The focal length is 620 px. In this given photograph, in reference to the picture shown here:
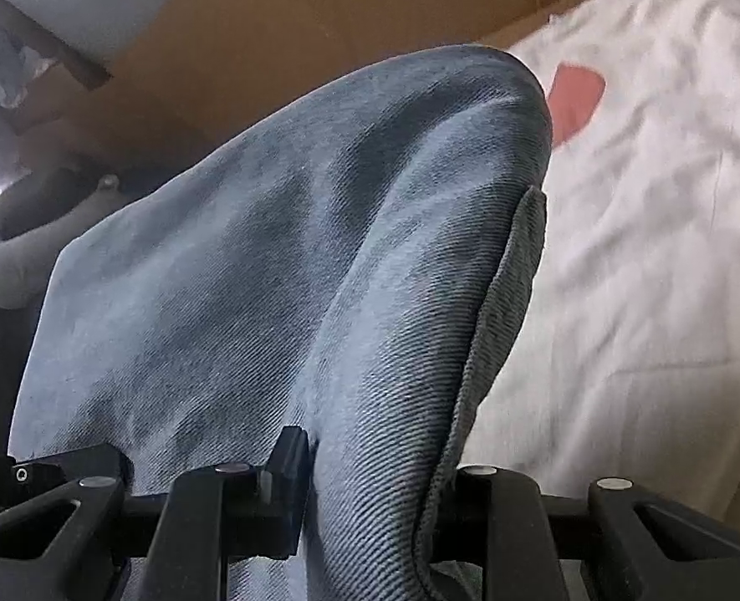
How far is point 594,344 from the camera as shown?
283 mm

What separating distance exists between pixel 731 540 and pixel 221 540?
0.220ft

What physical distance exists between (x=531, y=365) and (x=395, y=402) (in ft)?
0.72

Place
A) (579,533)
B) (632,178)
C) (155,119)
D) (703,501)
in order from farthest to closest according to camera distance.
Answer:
(155,119) → (632,178) → (703,501) → (579,533)

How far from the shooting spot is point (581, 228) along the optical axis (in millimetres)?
322

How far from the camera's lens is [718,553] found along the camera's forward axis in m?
0.07

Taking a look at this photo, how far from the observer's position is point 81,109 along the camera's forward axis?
0.80 metres

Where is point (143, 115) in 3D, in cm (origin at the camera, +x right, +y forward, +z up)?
(-32.2, 81.5, 26.3)

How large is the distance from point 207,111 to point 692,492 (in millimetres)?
746

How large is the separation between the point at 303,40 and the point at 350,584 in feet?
2.03

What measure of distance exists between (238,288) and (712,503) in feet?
0.62

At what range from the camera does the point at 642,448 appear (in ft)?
0.79

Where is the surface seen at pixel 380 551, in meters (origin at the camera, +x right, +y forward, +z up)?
(0.002, 0.091, -0.039)

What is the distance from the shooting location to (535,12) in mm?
480

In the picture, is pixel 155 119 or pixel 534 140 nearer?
pixel 534 140

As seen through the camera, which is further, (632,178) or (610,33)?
(610,33)

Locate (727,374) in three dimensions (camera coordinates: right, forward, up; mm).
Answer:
(148, 225, -31)

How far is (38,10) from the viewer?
69.8cm

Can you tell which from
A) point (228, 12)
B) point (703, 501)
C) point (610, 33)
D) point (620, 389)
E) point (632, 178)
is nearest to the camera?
point (703, 501)

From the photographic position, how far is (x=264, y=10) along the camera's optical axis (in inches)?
23.46

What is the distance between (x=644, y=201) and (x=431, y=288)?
234 millimetres

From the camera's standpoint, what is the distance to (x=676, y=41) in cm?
31.8

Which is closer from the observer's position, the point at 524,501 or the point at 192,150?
the point at 524,501
